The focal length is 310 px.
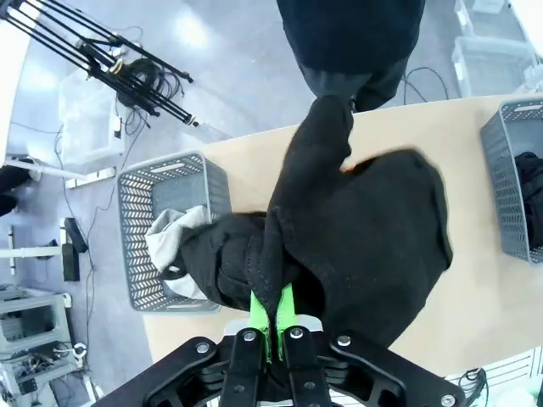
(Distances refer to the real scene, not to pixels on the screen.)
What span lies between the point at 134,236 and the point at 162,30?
1.846 m

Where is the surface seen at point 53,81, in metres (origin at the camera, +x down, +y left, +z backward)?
(-1.134, 2.019, -2.171)

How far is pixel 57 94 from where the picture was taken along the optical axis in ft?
6.975

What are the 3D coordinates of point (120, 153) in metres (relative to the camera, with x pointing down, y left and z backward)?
(-0.330, 0.986, -1.841)

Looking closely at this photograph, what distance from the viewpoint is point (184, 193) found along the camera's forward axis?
0.695 metres

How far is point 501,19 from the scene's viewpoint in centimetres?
127.3

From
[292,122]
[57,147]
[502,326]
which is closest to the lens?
[502,326]

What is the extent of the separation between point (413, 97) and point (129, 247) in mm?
1470

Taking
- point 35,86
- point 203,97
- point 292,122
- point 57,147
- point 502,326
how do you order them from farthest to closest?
point 35,86
point 57,147
point 203,97
point 292,122
point 502,326

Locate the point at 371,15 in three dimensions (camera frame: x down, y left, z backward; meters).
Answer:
(-0.362, -0.194, -0.489)

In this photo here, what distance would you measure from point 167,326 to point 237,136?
3.791 feet

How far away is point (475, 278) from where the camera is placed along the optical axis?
0.522 meters

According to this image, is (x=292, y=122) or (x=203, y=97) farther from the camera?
(x=203, y=97)

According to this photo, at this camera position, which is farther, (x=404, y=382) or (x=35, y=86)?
(x=35, y=86)

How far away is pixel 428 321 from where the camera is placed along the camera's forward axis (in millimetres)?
542

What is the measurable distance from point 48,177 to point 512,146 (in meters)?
2.809

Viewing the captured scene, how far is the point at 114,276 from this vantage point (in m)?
1.785

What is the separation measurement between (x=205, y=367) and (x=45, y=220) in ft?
8.713

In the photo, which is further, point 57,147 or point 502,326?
point 57,147

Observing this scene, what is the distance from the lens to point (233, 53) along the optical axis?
1.678m

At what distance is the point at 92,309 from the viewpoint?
1828 mm

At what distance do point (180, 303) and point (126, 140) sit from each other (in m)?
1.572

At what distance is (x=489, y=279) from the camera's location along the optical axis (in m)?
0.512
